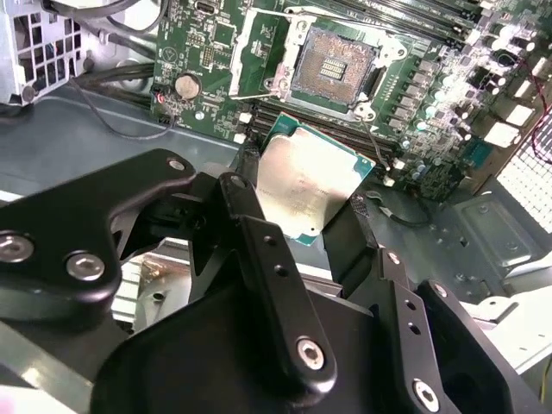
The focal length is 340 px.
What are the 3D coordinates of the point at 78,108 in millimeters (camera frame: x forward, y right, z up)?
(294, -172, 85)

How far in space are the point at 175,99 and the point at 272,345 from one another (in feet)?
0.924

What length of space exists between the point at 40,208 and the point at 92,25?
0.277 meters

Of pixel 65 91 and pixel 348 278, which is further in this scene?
pixel 65 91

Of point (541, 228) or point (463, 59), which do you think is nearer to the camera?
point (541, 228)

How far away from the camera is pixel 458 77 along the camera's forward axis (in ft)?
0.928

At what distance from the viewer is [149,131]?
30.0 centimetres

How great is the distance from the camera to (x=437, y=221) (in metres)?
0.311

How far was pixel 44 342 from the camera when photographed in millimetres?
56

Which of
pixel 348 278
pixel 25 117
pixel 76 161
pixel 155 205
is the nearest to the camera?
pixel 155 205

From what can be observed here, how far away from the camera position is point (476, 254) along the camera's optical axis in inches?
10.16

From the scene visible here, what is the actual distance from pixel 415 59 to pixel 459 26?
36mm

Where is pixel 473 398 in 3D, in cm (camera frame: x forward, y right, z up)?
(8.7, 5.1, -5.0)

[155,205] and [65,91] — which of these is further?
[65,91]

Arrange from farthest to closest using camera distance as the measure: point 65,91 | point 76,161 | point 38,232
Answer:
1. point 65,91
2. point 76,161
3. point 38,232

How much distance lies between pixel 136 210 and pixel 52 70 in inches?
9.22

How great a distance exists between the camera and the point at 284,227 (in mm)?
158

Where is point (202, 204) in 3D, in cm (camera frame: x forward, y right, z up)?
(10.7, -2.3, 0.0)

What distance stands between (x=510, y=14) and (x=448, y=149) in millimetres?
114

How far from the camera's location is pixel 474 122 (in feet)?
0.991

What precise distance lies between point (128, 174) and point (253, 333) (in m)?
0.053

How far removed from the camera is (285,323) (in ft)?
0.214

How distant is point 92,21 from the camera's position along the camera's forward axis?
27.6 cm
